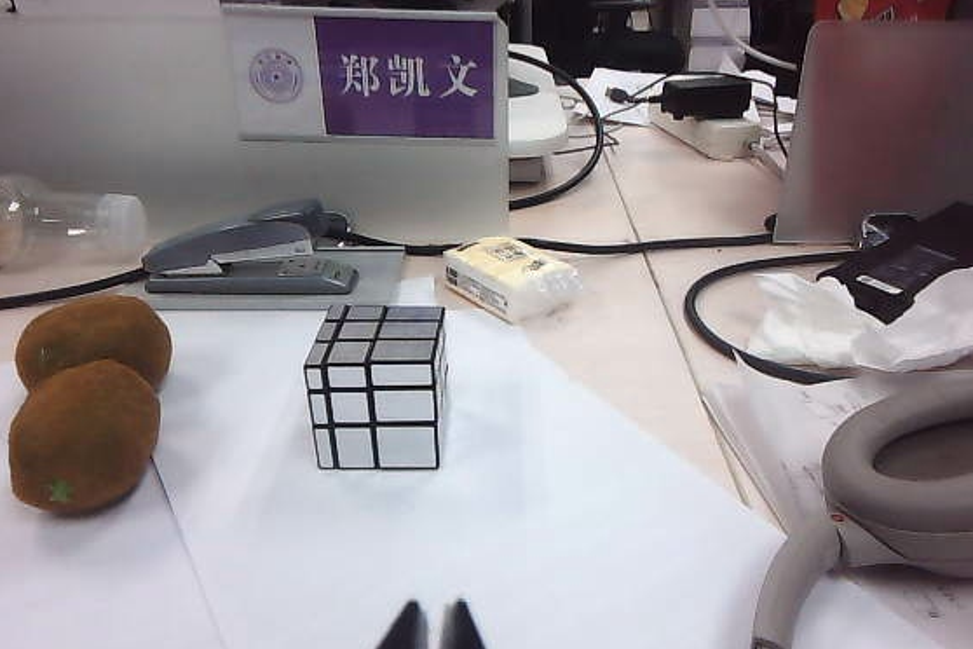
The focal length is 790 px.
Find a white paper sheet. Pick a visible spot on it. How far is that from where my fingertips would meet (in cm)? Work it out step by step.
Where the fingertips would meet: at (434, 611), depth ≈ 9.6 cm
White paper sheet: at (605, 567), depth ≈ 31.8 cm
Ahead = object depth − fingertip depth = 31.8 − 9.6 = 22.2 cm
Right of the fingertips ≈ 4.8 cm
Down from the fingertips ≈ 6.9 cm
Total distance = √(ahead² + right² + down²) = √(22.2² + 4.8² + 6.9²) = 23.7 cm
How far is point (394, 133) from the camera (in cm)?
56.7
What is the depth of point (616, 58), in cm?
327.1
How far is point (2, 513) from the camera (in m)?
0.345
